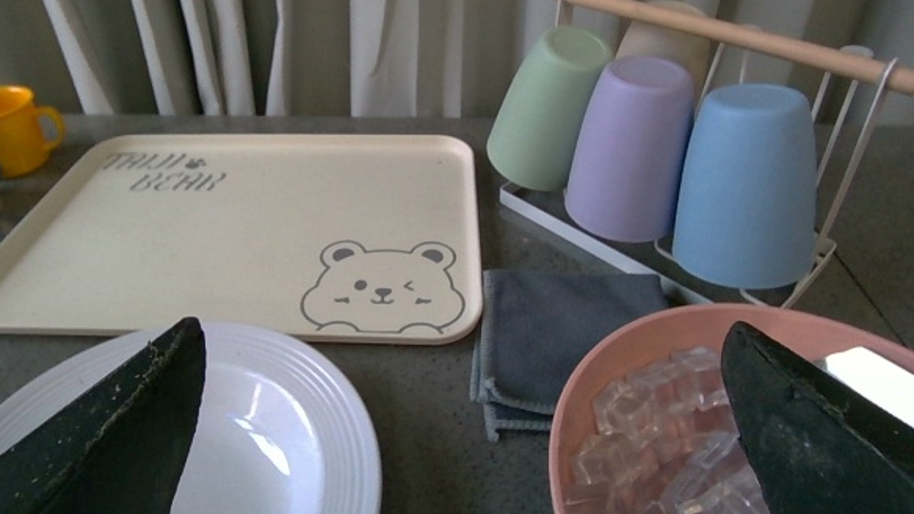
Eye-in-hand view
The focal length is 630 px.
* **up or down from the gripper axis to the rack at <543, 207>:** down
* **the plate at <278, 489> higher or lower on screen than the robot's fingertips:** lower
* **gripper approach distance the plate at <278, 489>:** 12.7 cm
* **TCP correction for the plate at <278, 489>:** 7.8 cm to the left, then 22.2 cm down
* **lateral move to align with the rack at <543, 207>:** 9.9 cm to the right
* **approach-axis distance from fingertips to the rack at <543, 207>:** 37.1 cm
